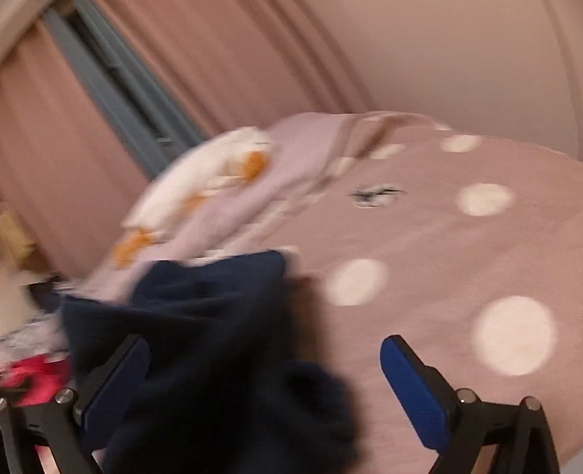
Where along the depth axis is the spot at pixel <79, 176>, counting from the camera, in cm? 125.4 centimeters
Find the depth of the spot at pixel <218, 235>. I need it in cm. 66.7 centimeters
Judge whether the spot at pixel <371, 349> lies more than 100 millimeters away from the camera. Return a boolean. True
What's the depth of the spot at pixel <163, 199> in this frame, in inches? 32.8 inches
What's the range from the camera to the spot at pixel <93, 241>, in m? 1.405 meters
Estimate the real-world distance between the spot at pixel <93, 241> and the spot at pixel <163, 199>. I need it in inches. 39.6 inches
